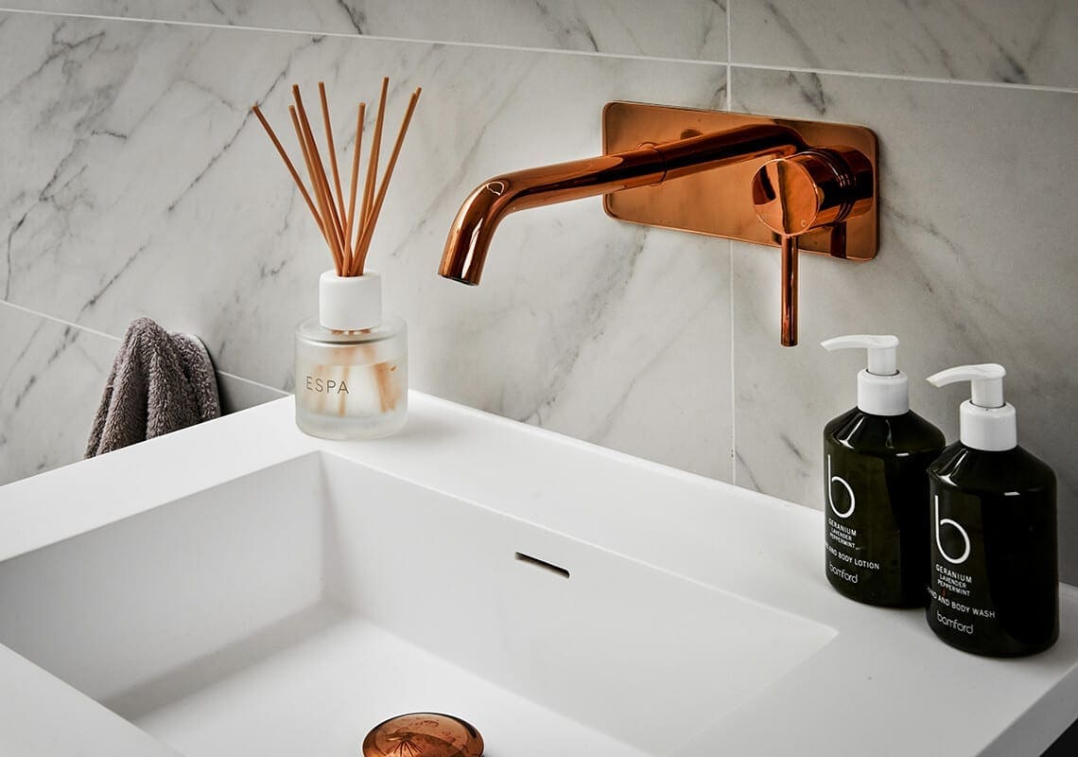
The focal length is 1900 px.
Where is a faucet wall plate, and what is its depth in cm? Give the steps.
Pixel: (725, 183)
Endpoints: (602, 152), (877, 210)
Apparent span = √((877 - 602)² + (210 - 152)²) = 281 px
True span ≈ 17.8 cm
Depth = focal length × true span / apparent span = 1900 × 17.8 / 281 = 120.4 cm
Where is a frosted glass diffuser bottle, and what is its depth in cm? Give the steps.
Pixel: (352, 362)
Endpoints: (349, 438), (352, 276)
Apparent span = √((352 - 349)² + (438 - 276)²) = 162 px
True span ≈ 11.5 cm
Depth = focal length × true span / apparent span = 1900 × 11.5 / 162 = 134.9 cm
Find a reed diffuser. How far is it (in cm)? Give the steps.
Pixel: (348, 289)
Endpoints: (322, 82), (355, 438)
Apparent span = √((355 - 322)² + (438 - 82)²) = 358 px
True span ≈ 25.3 cm
Depth = focal length × true span / apparent span = 1900 × 25.3 / 358 = 134.3 cm
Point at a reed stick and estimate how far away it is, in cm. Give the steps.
Pixel: (329, 195)
Endpoints: (324, 83), (355, 275)
Apparent span = √((355 - 324)² + (275 - 83)²) = 194 px
True span ≈ 13.7 cm
Depth = focal length × true span / apparent span = 1900 × 13.7 / 194 = 134.2 cm
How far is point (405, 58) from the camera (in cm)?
136.3
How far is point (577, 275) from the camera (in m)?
1.306
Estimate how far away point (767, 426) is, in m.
1.229
